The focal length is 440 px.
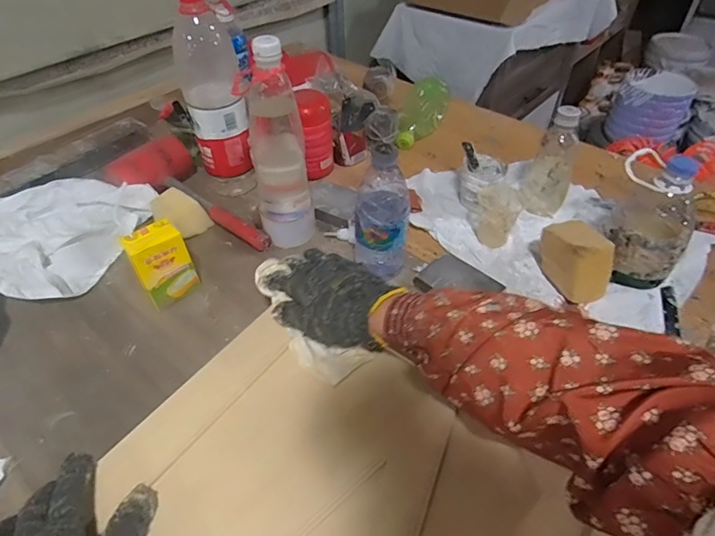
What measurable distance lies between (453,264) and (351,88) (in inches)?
17.73

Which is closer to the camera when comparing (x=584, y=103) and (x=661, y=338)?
(x=661, y=338)

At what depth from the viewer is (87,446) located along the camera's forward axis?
18.48 inches

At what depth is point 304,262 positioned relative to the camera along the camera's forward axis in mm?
498

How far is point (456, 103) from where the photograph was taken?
0.909m

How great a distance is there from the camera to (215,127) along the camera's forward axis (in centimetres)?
65.2

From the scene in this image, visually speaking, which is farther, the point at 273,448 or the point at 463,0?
the point at 463,0

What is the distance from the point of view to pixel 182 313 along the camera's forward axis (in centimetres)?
58.3

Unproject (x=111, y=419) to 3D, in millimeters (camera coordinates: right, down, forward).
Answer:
(-274, 169, 492)

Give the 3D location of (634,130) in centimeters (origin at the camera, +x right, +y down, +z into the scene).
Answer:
(100.4, -50.3, 163.0)

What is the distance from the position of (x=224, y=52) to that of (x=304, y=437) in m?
0.516

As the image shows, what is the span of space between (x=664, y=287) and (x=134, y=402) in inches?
27.03

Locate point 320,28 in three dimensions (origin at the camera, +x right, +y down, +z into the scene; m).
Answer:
(-0.114, -0.733, 1.330)

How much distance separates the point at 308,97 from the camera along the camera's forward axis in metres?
0.706

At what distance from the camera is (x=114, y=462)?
37.1cm

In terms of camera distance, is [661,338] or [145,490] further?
[145,490]

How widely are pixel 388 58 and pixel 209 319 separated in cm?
122.4

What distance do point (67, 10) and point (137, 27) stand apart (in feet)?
0.429

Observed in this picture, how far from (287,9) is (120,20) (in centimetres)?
47.5

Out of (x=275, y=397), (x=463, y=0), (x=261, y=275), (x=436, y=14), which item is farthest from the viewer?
(x=463, y=0)

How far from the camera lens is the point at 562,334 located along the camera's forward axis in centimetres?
30.1

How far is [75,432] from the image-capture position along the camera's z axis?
0.480m

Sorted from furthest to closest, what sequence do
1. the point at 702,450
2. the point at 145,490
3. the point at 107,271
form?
the point at 107,271
the point at 145,490
the point at 702,450
